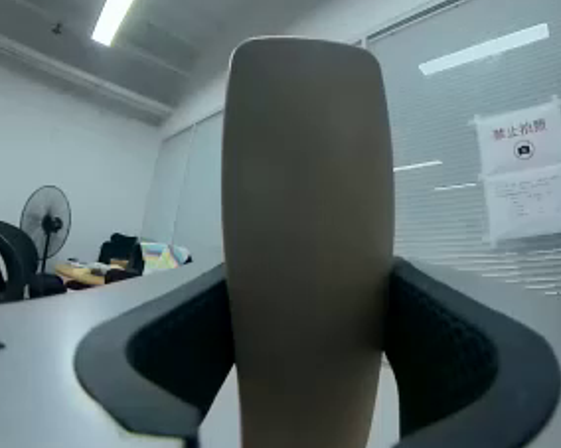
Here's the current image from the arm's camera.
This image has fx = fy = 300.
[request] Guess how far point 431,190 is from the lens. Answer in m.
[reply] 1.070
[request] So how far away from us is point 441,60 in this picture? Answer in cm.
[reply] 102.0
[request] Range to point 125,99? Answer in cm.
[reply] 318.2
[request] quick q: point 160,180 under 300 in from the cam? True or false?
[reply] True.
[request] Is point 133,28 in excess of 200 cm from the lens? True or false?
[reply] True.
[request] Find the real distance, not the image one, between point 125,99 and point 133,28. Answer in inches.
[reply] 35.4
